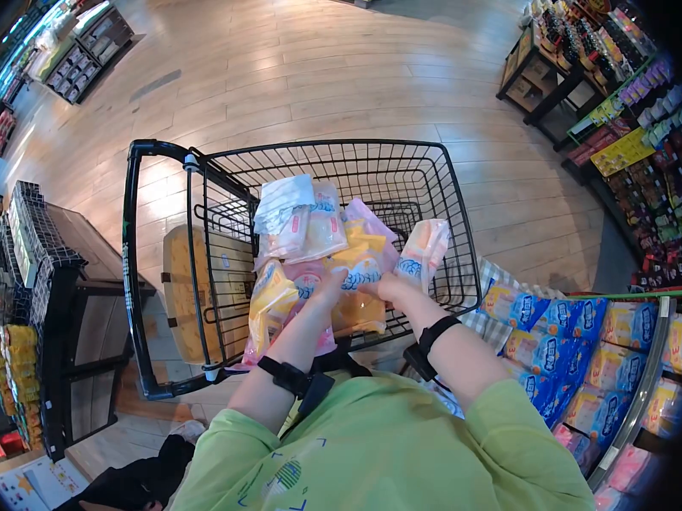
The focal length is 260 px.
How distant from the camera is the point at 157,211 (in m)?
1.507

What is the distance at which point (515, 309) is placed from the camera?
36.88 inches

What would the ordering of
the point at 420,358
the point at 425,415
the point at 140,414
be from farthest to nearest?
the point at 140,414
the point at 420,358
the point at 425,415

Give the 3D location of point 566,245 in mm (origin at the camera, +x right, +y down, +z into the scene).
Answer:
(1890, -94, 1577)

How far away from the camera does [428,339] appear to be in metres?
0.360

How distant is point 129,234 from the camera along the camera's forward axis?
340 millimetres

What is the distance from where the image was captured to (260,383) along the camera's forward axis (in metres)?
0.328

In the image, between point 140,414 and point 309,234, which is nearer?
point 309,234

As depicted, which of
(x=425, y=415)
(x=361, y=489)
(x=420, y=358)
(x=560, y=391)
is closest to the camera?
(x=361, y=489)

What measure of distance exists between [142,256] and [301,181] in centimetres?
168.9

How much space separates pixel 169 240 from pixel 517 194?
2.033 m

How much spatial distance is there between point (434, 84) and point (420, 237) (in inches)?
70.97

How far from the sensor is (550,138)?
1831 mm

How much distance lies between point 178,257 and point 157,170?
1369mm

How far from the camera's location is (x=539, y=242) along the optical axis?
1476 mm

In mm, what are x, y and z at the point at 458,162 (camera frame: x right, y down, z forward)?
(794, -625, 1556)

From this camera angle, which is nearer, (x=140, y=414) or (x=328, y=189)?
(x=328, y=189)

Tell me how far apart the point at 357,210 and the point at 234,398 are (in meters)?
0.504

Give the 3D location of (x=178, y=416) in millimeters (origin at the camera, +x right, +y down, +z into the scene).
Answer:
(-1137, 1150, 1332)

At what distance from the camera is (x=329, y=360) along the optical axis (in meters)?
0.560

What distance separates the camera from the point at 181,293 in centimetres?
56.3

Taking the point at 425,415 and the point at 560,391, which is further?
the point at 560,391

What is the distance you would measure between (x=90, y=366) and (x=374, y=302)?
5.863ft
